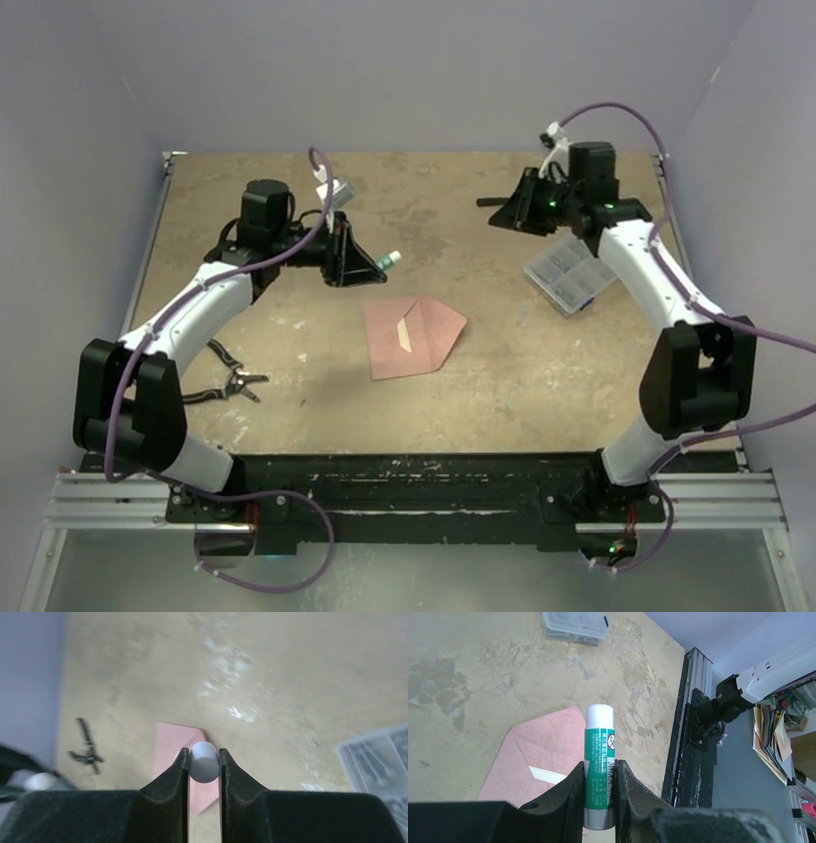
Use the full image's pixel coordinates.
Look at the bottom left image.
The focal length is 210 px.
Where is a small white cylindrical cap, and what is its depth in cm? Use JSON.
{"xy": [204, 762], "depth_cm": 13.3}
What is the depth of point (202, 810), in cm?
38.8
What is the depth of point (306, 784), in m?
0.292
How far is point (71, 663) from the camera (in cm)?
61.5
